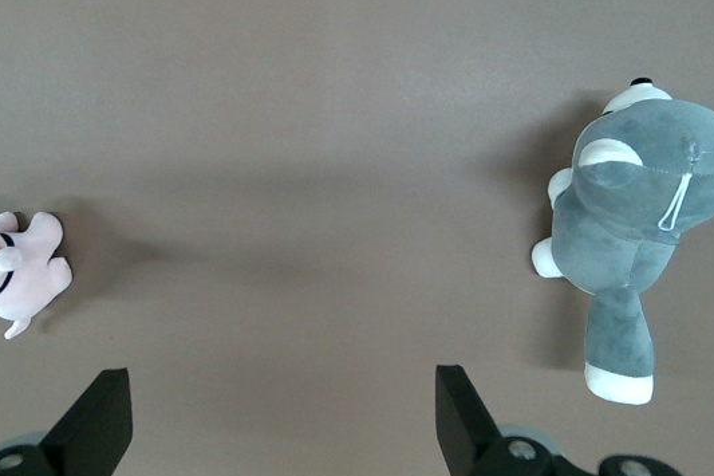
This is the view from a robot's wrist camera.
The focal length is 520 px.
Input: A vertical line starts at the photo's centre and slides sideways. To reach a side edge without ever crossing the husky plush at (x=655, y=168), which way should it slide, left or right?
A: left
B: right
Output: A
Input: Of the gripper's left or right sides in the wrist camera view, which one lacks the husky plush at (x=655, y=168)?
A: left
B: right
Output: A
